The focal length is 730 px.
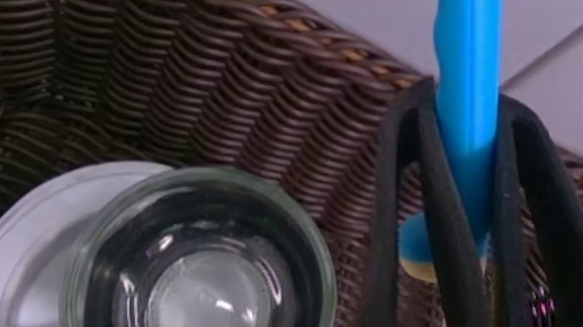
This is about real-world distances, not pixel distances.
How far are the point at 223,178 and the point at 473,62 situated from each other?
0.144m

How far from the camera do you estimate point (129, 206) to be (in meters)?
0.230

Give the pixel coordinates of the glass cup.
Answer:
[203,299]

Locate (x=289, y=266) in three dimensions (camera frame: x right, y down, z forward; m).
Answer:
(0.000, 0.033, 0.240)

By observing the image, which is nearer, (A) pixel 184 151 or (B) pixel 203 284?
(B) pixel 203 284

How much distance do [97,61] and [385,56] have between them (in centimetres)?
10.9

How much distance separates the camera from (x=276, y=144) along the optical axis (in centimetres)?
28.9

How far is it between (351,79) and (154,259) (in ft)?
0.284

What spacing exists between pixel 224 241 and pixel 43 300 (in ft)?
0.208

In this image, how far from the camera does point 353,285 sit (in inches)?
12.53

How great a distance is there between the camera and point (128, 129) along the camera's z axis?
30.9 cm

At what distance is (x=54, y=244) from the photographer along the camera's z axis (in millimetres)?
258

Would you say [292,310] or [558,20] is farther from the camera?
[292,310]

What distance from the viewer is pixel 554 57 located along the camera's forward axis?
224 mm

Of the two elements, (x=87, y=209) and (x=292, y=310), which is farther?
(x=87, y=209)

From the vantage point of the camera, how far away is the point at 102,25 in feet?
0.869

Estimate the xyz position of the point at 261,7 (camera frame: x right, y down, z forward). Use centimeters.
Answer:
(-0.9, -5.2, 24.2)

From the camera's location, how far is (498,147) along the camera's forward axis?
10.4 centimetres
